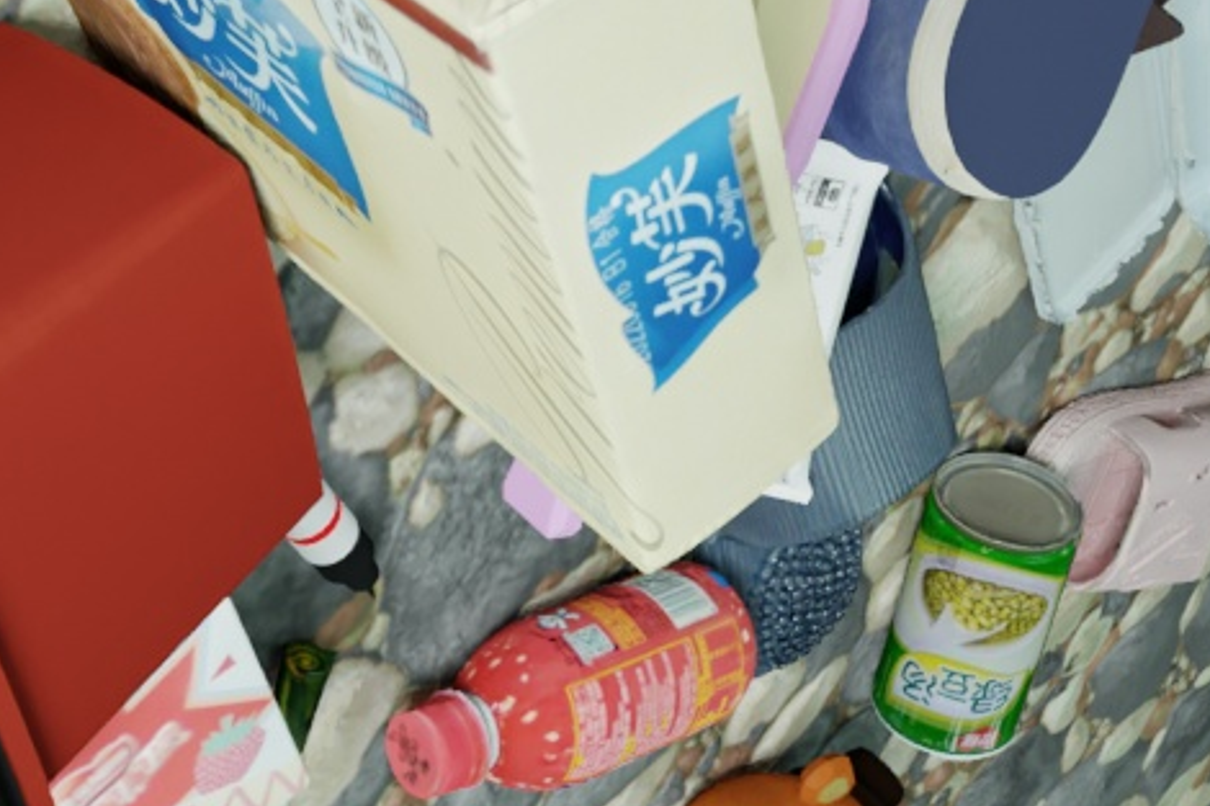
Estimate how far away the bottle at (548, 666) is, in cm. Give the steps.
Edge pixels: (390, 766), (751, 621)
Physical size parallel to the image plane ≈ 13.3 cm
Size in the image = sqrt((751 - 390)^2 + (766 - 621)^2) = 389 px
Focal length ≈ 2360 px
Distance from the camera = focal length * physical size / size in the image = 2360 * 13.3 / 389 = 80.7 cm
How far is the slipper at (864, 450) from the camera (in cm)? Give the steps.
Edge pixels: (884, 178), (758, 667)
Physical size parallel to the image plane ≈ 17.9 cm
Size in the image = sqrt((884 - 758)^2 + (667 - 178)^2) = 505 px
Distance from the camera = focal length * physical size / size in the image = 2360 * 17.9 / 505 = 83.7 cm
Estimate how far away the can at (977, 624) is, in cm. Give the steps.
Edge pixels: (1019, 454), (932, 753)
Physical size parallel to the image plane ≈ 13.3 cm
Size in the image = sqrt((1019 - 932)^2 + (753 - 454)^2) = 311 px
Distance from the camera = focal length * physical size / size in the image = 2360 * 13.3 / 311 = 100.9 cm
